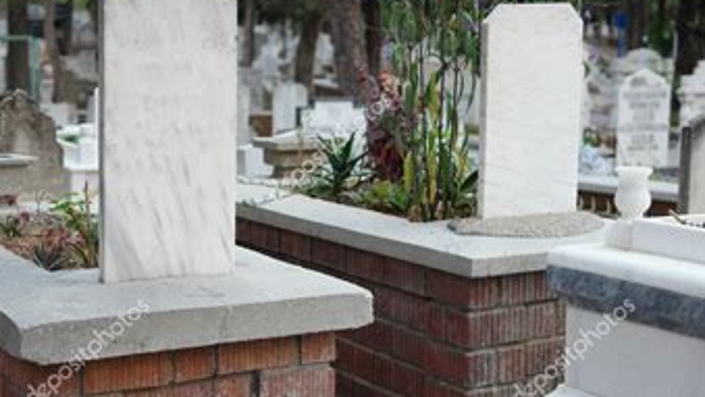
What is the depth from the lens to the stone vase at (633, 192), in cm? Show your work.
Edges: (633, 165), (633, 218)
Actual span across the line of sight ≈ 20.0 cm
Span in the image = 218 - 165 = 53 px
Focal length ≈ 1410 px
Depth = focal length * actual span / span in the image = 1410 * 20.0 / 53 = 532.1 cm
